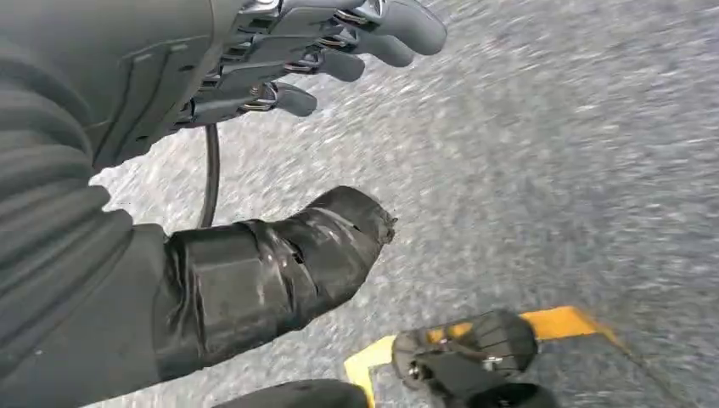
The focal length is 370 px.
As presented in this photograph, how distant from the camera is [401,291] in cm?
37.5

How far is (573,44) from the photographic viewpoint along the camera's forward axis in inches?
12.62

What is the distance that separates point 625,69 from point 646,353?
9.71 inches

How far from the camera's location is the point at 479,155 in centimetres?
34.7

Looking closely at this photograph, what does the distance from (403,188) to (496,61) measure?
14.4cm

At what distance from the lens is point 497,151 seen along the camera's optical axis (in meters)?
0.34

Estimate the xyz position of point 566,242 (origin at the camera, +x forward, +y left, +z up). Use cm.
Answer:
(33.2, -18.8, -3.5)

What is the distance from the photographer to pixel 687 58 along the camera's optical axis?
0.30m

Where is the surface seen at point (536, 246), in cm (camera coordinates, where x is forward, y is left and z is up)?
(33.9, -16.4, -3.9)

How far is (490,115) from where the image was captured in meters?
0.34

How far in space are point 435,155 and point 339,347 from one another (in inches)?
8.89

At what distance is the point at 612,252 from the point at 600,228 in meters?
0.02

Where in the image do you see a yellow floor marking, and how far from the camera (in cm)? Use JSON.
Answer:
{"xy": [561, 323], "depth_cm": 33.4}

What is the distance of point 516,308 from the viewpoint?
0.34 meters

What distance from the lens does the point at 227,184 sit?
1.370 ft
